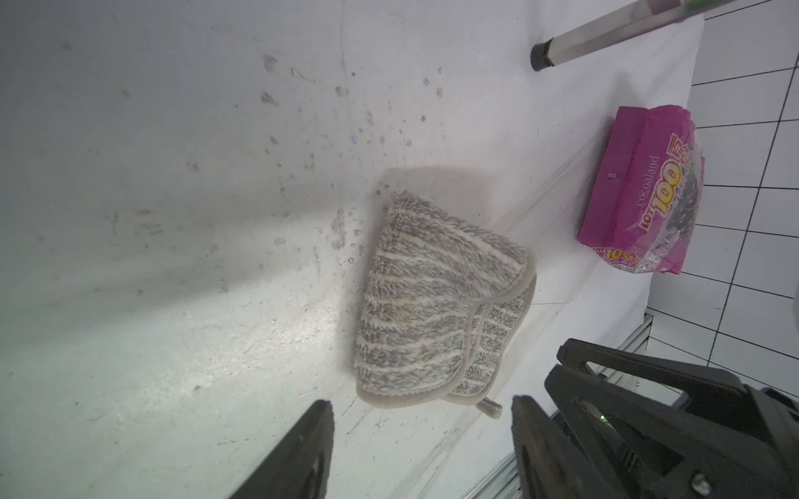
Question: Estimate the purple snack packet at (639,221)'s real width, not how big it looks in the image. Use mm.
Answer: Somewhere near 109 millimetres.

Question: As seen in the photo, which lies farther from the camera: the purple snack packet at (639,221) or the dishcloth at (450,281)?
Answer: The purple snack packet is further away.

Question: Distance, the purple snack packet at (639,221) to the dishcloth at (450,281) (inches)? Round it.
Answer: Just about 8 inches.

